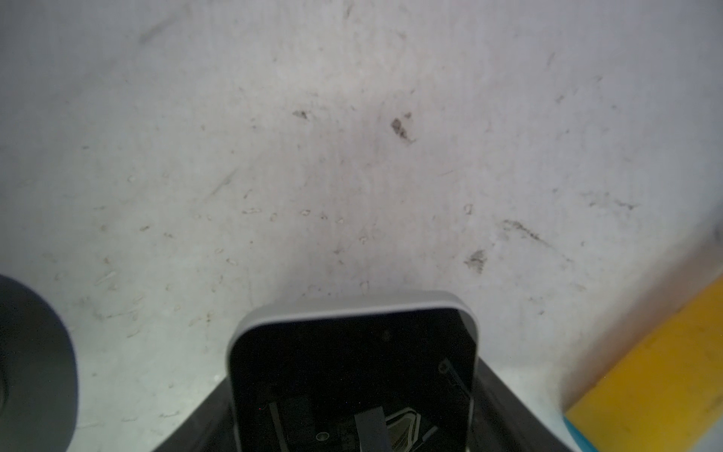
Operator: Distance of the point at (111, 435) from the lens? [meters] Number only.
Robot: 0.098
Operator: If I'm looking through this camera, how far away is the point at (168, 299)? [meters] Number only.
Robot: 0.095
Operator: Give me the range from the camera to the point at (183, 269). [meters] Number only.
Robot: 0.094
Operator: I'm checking: the point at (162, 31) further than 0.04 m from the camera? Write 1 for yes and 0 for no.
Robot: 1
Operator: What's the range from the camera to the point at (290, 87)? [meters] Number only.
Robot: 0.091
Operator: What's the spatial distance between the point at (168, 299) and the point at (316, 75)? [meters] Number only.
Robot: 0.095
